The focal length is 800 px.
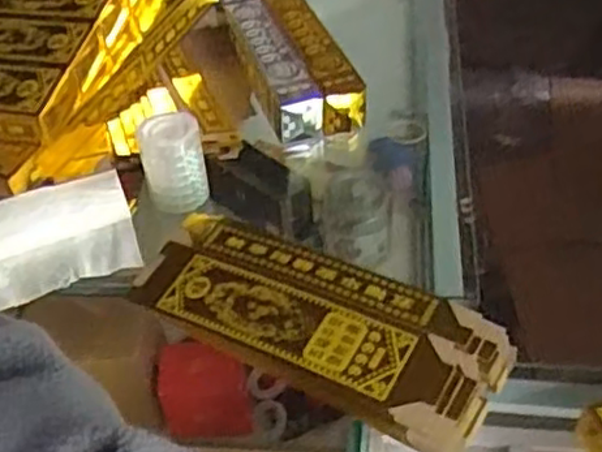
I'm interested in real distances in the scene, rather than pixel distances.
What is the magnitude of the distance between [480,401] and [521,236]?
1.217 m

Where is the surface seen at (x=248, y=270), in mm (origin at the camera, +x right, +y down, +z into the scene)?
(-38, 33, 573)

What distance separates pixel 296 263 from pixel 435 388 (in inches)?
5.46

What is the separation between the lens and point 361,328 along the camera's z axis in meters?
0.526

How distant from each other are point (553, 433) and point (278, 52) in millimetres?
426

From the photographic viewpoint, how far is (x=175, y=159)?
0.643m

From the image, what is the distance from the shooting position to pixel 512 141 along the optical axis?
68.67 inches

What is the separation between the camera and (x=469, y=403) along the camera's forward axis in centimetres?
49.5

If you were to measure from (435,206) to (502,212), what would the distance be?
96.0 cm

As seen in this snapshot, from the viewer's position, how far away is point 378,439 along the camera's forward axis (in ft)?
1.756

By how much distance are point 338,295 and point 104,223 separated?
0.214m

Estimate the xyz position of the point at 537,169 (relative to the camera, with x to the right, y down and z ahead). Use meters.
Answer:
(0.497, -0.116, 1.709)

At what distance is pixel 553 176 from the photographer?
169.8 centimetres

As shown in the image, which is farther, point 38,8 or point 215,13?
point 215,13

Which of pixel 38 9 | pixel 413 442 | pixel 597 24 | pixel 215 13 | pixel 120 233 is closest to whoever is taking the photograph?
pixel 413 442

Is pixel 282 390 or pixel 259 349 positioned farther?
pixel 282 390

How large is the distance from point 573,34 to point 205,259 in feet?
4.853

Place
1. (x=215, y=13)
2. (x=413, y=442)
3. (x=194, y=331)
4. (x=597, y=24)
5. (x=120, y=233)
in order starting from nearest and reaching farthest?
1. (x=413, y=442)
2. (x=194, y=331)
3. (x=120, y=233)
4. (x=215, y=13)
5. (x=597, y=24)

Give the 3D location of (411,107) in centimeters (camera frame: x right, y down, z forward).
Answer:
(14.5, -15.5, 107.2)

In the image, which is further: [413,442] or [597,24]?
[597,24]

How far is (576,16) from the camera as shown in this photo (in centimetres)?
176.5

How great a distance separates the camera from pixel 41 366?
253 mm

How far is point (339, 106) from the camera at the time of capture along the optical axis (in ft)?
2.321
